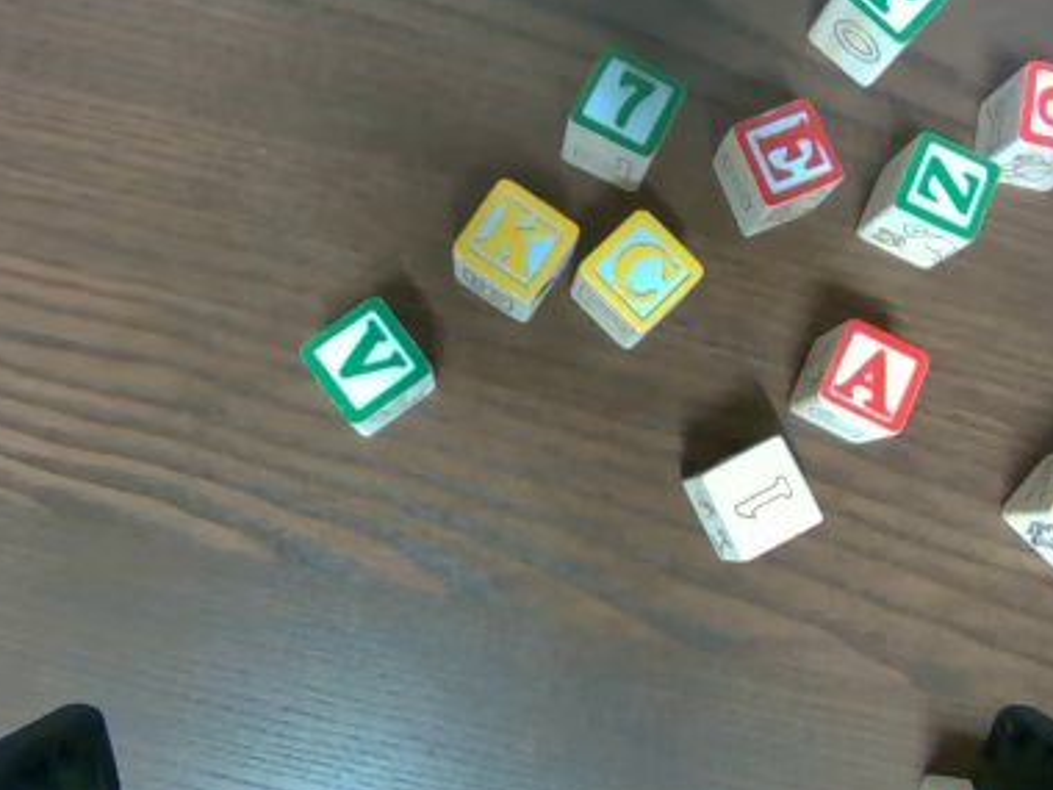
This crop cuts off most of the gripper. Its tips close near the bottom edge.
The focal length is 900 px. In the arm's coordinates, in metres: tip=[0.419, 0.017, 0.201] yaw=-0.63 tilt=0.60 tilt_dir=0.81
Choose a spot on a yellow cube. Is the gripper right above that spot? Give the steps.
Yellow cube: pixel (516, 242)
Spot straight below the gripper: (482, 626)
Offset right in the image: about 0.008 m
Offset up in the image: about 0.121 m
Image right, in the arm's axes = (cos(yaw), sin(yaw)) = (cos(-0.63), sin(-0.63)) = (0.808, -0.589)
Image up, in the arm's axes = (-sin(yaw), cos(yaw)) = (0.589, 0.808)
Move = offset right * image right + offset up * image up = 0.008 * (0.808, -0.589) + 0.121 * (0.589, 0.808) = (0.078, 0.093) m
Goal = tip + move = (0.419, 0.017) + (0.078, 0.093) = (0.497, 0.110) m
Distance to move = sqrt(0.078^2 + 0.093^2) = 0.121 m
Lined up (within 0.02 m)? 0.121 >= 0.02, so no
